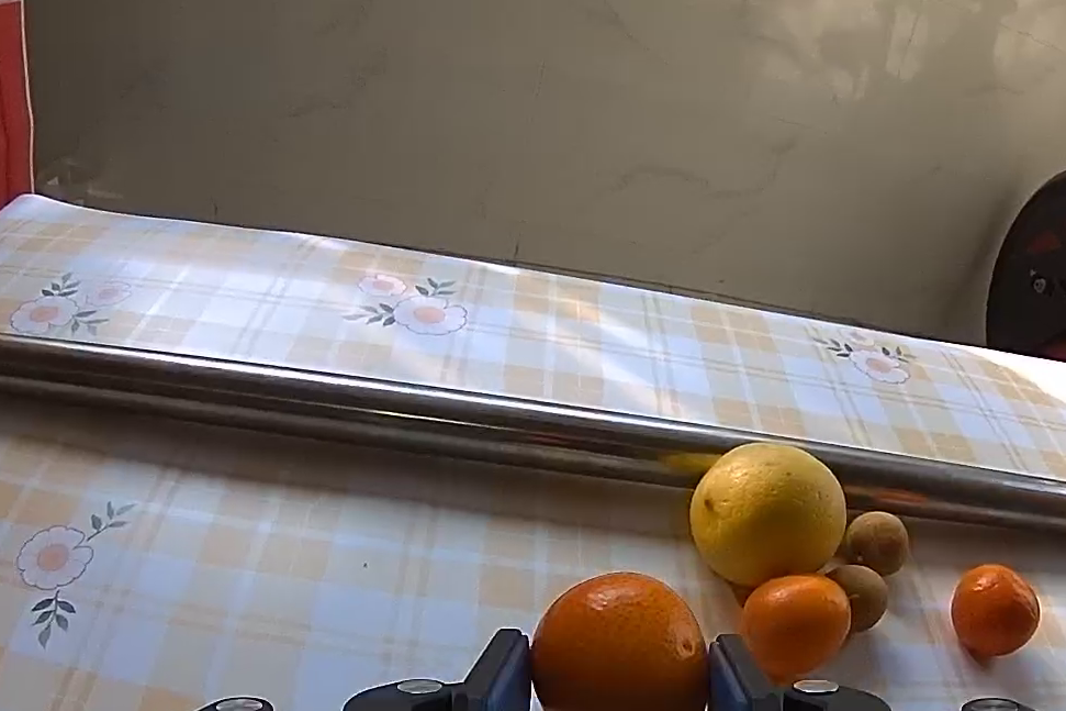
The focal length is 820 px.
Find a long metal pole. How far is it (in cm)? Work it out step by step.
Position in the image: (89, 375)
Opposite edges: (563, 472), (572, 405)
Size in pixels = sqrt((572 - 563)**2 + (472 - 405)**2) = 68 px
Physical size ~ 2.7 cm
Distance from the camera = focal length * physical size / size in pixels = 820 * 2.7 / 68 = 32.6 cm
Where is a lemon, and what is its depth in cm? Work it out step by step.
Position in the image: (766, 513)
Opposite edges: (690, 529), (842, 493)
Size in pixels = sqrt((842 - 690)**2 + (529 - 493)**2) = 156 px
Physical size ~ 5.8 cm
Distance from the camera = focal length * physical size / size in pixels = 820 * 5.8 / 156 = 30.5 cm
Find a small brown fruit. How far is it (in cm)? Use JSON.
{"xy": [876, 539], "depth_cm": 33.1}
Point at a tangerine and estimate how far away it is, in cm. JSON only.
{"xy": [619, 657], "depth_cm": 13.8}
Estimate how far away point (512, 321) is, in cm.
43.8
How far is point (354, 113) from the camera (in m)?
1.303
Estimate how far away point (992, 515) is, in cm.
36.9
